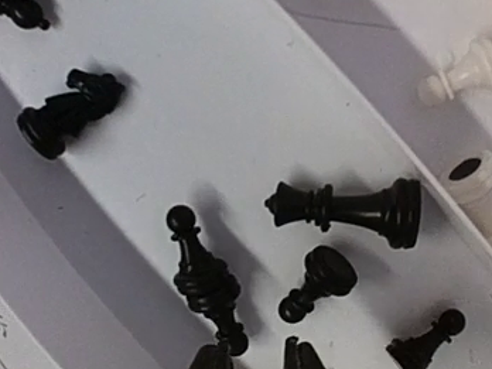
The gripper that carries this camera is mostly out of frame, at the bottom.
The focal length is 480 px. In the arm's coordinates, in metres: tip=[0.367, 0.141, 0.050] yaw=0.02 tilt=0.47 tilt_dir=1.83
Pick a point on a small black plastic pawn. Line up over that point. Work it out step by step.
Small black plastic pawn: pixel (328, 270)
Going straight down, the gripper lands at: (270, 296)
Offset right in the picture: about 0.016 m
Offset up in the picture: about 0.012 m
Picture right, in the arm's axes = (cos(yaw), sin(yaw)) = (cos(0.02), sin(0.02)) = (1.000, 0.020)
Picture up, in the arm's axes = (-sin(yaw), cos(yaw)) = (-0.020, 1.000)
Move = offset right * picture right + offset up * picture up = 0.016 * (1.000, 0.020) + 0.012 * (-0.020, 1.000) = (0.016, 0.012) m
Target = tip + move = (0.367, 0.141) + (0.016, 0.012) = (0.383, 0.153) m
Length of the move = sqrt(0.016^2 + 0.012^2) = 0.02000 m
Lined up to begin with (within 0.02 m)? 0.02000 >= 0.02, so no
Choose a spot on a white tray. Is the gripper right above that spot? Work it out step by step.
White tray: pixel (238, 108)
Going straight down, the gripper lands at: (270, 296)
Offset right in the picture: about -0.008 m
Offset up in the picture: about 0.055 m
Picture right, in the arm's axes = (cos(yaw), sin(yaw)) = (cos(0.02), sin(0.02)) = (1.000, 0.020)
Picture up, in the arm's axes = (-sin(yaw), cos(yaw)) = (-0.020, 1.000)
Move = offset right * picture right + offset up * picture up = -0.008 * (1.000, 0.020) + 0.055 * (-0.020, 1.000) = (-0.009, 0.055) m
Target = tip + move = (0.367, 0.141) + (-0.009, 0.055) = (0.358, 0.196) m
Length of the move = sqrt((-0.009)^2 + 0.055^2) = 0.056 m
Lined up (within 0.02 m)? 0.056 >= 0.02, so no
